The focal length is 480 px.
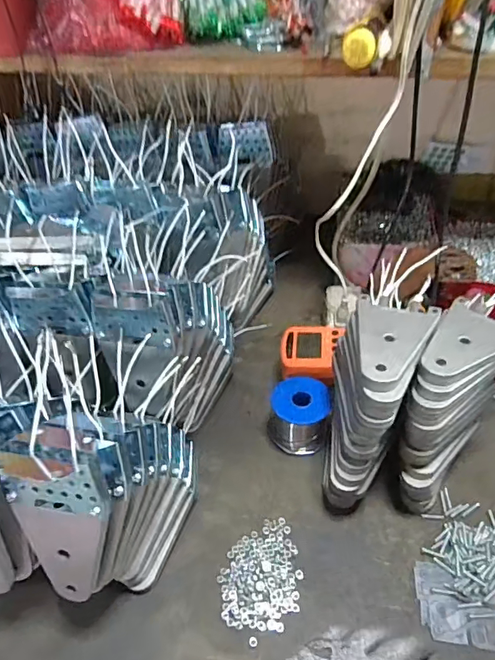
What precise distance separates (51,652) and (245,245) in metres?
0.461

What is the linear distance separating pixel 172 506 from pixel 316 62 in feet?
1.438

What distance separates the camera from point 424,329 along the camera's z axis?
0.389 m

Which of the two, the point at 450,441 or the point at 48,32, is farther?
the point at 48,32

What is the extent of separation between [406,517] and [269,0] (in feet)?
1.776

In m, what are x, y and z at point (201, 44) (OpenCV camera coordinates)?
(-0.045, -0.274, 0.527)

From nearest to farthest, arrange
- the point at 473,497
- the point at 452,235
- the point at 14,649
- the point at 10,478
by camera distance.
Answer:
the point at 10,478 < the point at 14,649 < the point at 473,497 < the point at 452,235

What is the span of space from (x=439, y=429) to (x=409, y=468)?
57 millimetres

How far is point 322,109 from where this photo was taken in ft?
2.591

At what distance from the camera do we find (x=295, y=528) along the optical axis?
44.3 centimetres

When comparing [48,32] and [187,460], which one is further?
[48,32]

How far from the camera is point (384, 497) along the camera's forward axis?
46.6cm

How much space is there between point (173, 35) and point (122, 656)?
0.582 metres

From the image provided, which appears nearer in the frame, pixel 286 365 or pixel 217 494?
pixel 217 494

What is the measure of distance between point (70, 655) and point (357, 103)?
0.785m

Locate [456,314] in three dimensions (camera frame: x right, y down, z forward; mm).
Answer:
(180, -9, 416)

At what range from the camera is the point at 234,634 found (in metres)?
0.371

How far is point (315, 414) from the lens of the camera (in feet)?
1.588

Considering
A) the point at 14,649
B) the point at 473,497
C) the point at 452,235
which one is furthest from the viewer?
the point at 452,235

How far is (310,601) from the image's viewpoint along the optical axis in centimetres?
38.9

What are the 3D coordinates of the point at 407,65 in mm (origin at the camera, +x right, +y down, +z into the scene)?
(144, -229, 472)

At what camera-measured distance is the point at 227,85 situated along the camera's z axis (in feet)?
2.480

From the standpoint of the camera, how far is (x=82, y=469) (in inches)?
11.22
